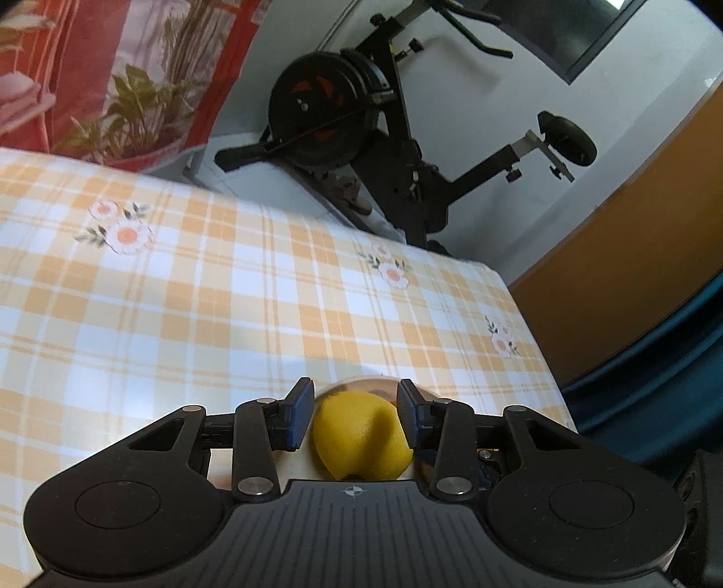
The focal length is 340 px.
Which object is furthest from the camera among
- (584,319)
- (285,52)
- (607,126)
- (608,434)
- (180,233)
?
(285,52)

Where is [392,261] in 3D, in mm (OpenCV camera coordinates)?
(44, -51, 382)

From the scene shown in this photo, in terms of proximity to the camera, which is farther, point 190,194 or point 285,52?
point 285,52

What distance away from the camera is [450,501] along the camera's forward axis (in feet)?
0.19

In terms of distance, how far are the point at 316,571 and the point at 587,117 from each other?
1364mm

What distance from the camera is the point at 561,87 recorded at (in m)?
0.85

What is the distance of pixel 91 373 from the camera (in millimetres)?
150

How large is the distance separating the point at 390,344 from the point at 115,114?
0.64m

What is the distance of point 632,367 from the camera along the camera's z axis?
0.62m

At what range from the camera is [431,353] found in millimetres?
320

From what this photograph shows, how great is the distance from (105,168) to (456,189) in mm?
952

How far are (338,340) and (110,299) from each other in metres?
0.18

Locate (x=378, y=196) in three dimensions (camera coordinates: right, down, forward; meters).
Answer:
(0.086, -0.389, 1.159)

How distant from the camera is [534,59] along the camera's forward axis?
2.765 ft

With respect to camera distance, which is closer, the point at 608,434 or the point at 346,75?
the point at 608,434

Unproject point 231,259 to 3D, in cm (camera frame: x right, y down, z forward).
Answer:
(-9.9, -3.8, 26.0)

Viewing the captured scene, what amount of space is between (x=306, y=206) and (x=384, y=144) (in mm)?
377

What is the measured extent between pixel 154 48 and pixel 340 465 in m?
0.69

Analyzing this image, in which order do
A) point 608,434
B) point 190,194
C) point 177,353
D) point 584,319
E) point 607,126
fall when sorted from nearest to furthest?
point 177,353 < point 190,194 < point 608,434 < point 584,319 < point 607,126

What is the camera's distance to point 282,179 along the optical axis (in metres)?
1.25

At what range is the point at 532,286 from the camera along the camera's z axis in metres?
0.72

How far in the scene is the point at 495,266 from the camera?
1.29 metres

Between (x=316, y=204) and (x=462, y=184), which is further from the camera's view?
(x=316, y=204)
